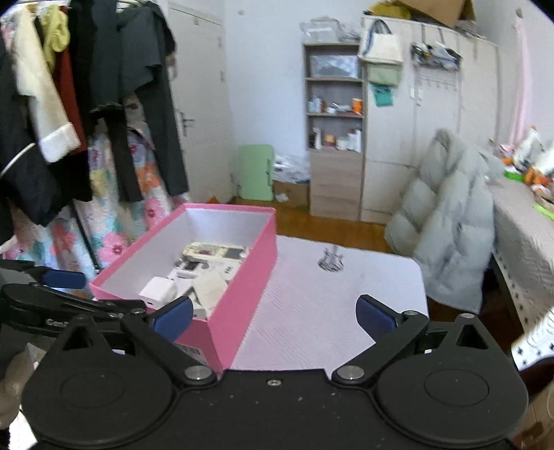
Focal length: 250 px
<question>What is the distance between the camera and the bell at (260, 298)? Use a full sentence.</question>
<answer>I can't answer that: there isn't a bell in the photo.</answer>
<question>Give a pixel on any box, and its distance along the optical axis in cm.</question>
<answer>(242, 287), 34.0 cm</answer>
